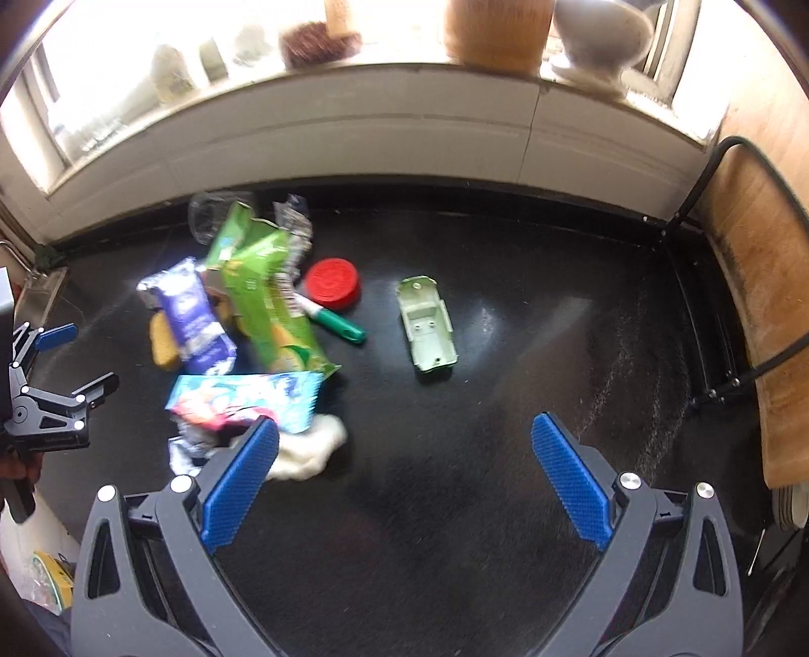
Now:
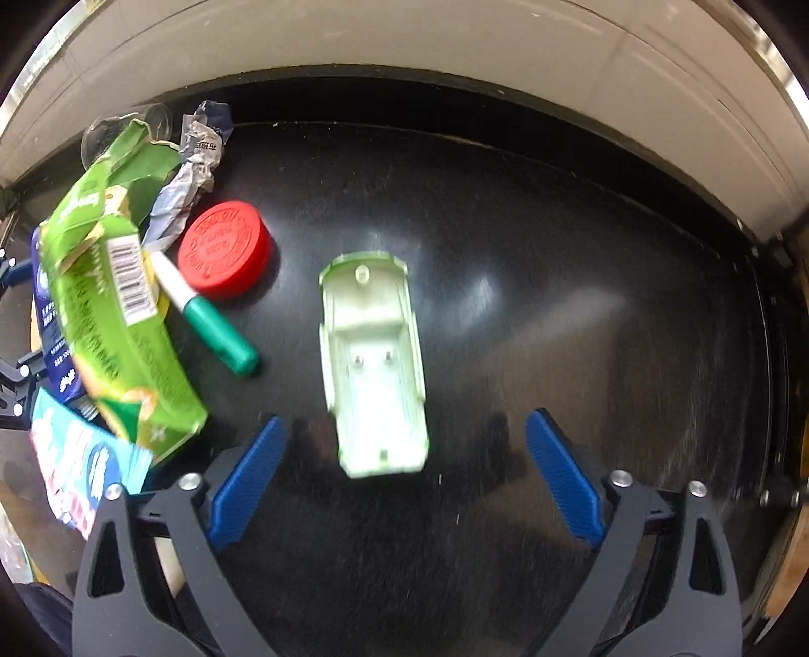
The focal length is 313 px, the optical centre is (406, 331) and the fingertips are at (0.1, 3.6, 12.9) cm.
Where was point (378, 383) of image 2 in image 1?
[427, 333]
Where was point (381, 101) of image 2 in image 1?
[401, 196]
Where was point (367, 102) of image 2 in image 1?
[393, 197]
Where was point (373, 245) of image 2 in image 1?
[419, 275]
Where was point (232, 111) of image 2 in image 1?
[307, 202]
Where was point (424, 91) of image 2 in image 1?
[424, 188]
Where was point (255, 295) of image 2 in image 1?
[352, 308]
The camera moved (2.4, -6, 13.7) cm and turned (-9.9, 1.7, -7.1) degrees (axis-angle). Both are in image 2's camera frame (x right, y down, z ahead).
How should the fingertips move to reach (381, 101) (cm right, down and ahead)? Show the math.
Match in image 1: (401, 196)
Lens distortion: too large to triangulate
Depth by eye ≈ 15.1 cm
Right of the camera ≈ -1.5 cm
Down from the camera ≈ -14.0 cm
Offset = (right, down, depth) - fingertips = (-1.5, -14.0, 15.1) - (0.1, 3.6, 12.9) = (-1.6, -17.6, 2.2) cm
Between the fingers? no
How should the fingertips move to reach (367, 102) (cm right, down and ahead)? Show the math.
Match in image 1: (393, 197)
Lens distortion: too large to triangulate
Depth by eye ≈ 15.3 cm
Right of the camera ≈ -2.4 cm
Down from the camera ≈ -14.1 cm
Offset = (right, down, depth) - fingertips = (-2.4, -14.1, 15.3) - (0.1, 3.6, 12.9) = (-2.5, -17.7, 2.4) cm
Between the fingers? no
